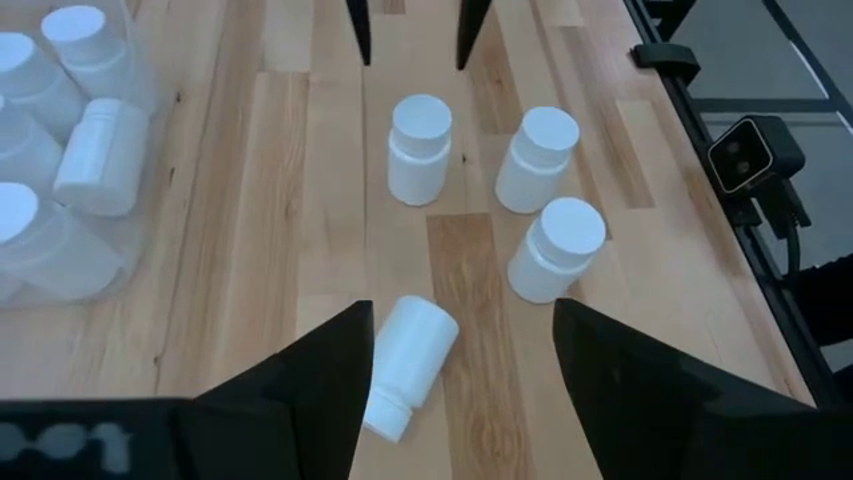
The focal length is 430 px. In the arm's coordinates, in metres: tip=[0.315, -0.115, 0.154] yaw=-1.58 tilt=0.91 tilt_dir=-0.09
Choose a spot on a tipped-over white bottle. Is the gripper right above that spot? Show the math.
Tipped-over white bottle: pixel (403, 360)
Spot straight below the gripper: (419, 424)
Offset right in the image: about -0.012 m
Offset up in the image: about 0.024 m
Image right, in the arm's axes = (cos(yaw), sin(yaw)) = (cos(-1.58), sin(-1.58)) = (-0.009, -1.000)
Image up, in the arm's axes = (-sin(yaw), cos(yaw)) = (1.000, -0.009)
Move = offset right * image right + offset up * image up = -0.012 * (-0.009, -1.000) + 0.024 * (1.000, -0.009) = (0.024, 0.012) m
New position = tip + move = (0.315, -0.115) + (0.024, 0.012) = (0.339, -0.103) m
Length of the move = sqrt(0.024^2 + 0.012^2) = 0.027 m
Lined up (within 0.02 m)? 0.027 >= 0.02, so no
